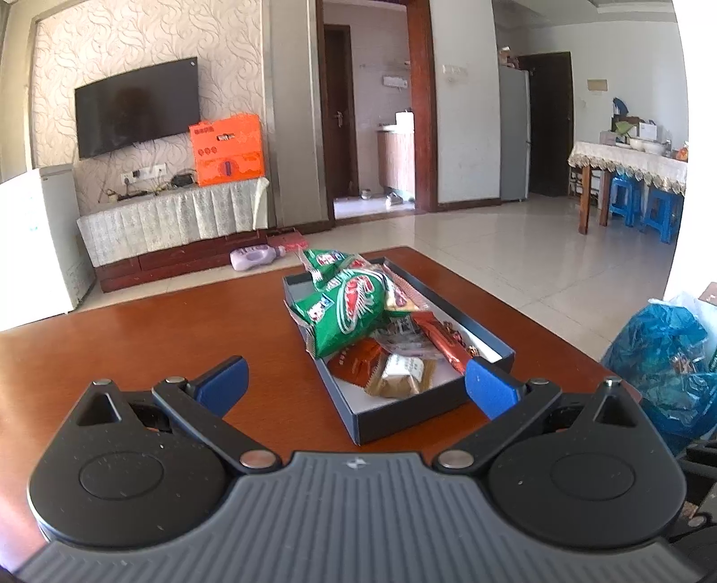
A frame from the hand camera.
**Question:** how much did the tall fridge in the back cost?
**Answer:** i can't tell what the fridge cost from a photo.

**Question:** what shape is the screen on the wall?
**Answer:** a wide rectangle

**Question:** What's the depth to the dark blue box @ 395,419 in feet?
**Answer:** 0.9 ft

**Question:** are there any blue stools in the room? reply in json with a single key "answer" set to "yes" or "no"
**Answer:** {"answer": "yes"}

**Question:** What's the depth to pixel 388,45 in feet?
**Answer:** 10.3 ft

